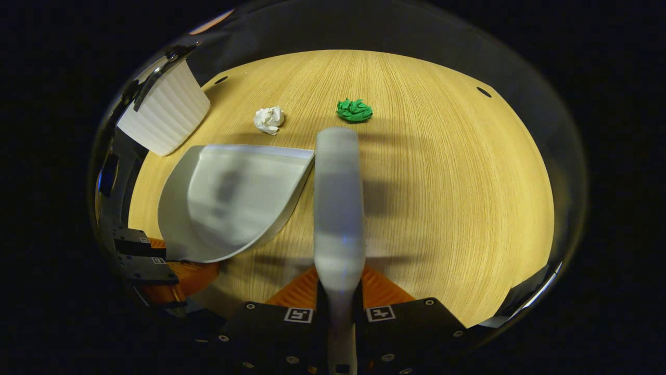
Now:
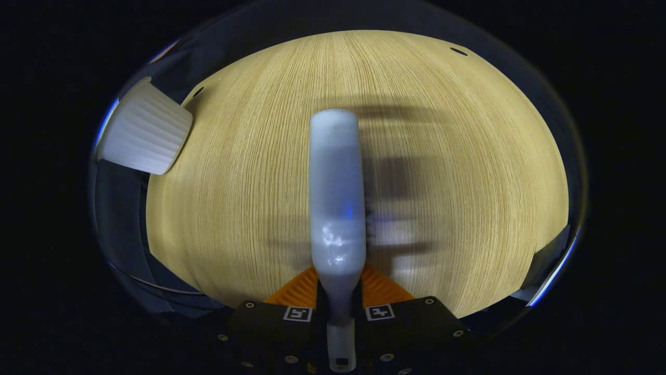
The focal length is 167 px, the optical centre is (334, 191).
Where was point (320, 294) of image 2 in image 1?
on the gripper
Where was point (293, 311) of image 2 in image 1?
on the gripper
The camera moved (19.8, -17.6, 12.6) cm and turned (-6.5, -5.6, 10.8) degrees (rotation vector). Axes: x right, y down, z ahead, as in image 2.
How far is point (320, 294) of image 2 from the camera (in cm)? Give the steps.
Match in image 1: it moves with the camera, so can't triangulate
Depth ~ 9.4 cm
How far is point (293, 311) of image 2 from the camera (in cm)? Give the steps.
Match in image 1: it moves with the camera, so can't triangulate
Depth ~ 6.5 cm
